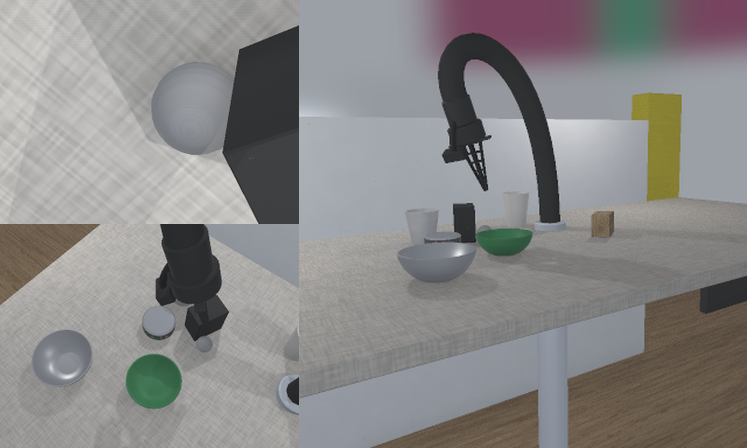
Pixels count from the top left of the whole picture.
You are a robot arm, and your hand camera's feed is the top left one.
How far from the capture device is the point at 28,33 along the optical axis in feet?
0.76

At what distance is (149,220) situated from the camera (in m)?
0.27

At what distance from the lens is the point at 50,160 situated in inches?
10.37

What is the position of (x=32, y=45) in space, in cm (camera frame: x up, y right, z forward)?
(3.2, -5.5, 23.5)

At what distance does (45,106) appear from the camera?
0.815ft

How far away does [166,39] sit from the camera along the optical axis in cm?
21.8

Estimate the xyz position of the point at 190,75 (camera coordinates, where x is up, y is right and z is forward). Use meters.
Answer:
(0.015, 0.016, 0.194)

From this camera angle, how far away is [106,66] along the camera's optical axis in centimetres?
23.1

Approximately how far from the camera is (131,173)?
256 millimetres

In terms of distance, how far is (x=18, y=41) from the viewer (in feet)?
0.77

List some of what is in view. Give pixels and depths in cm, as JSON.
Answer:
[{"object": "ball", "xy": [193, 107], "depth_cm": 18.8}]
